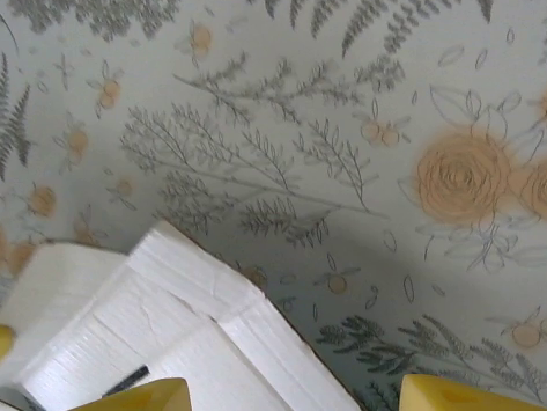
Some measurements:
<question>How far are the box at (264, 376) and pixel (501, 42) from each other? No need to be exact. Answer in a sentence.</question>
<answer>The box at (264, 376) and pixel (501, 42) are 18 cm apart.</answer>
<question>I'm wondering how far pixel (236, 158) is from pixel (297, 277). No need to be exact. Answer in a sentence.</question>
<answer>Going straight from pixel (297, 277) to pixel (236, 158) covers 7 cm.</answer>
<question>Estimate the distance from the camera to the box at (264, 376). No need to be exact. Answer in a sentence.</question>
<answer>The distance between the lens and the box at (264, 376) is 14 cm.</answer>
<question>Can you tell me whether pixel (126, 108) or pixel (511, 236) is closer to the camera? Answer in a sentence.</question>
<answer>Of the two, pixel (126, 108) and pixel (511, 236), the one nearest the camera is pixel (511, 236).</answer>
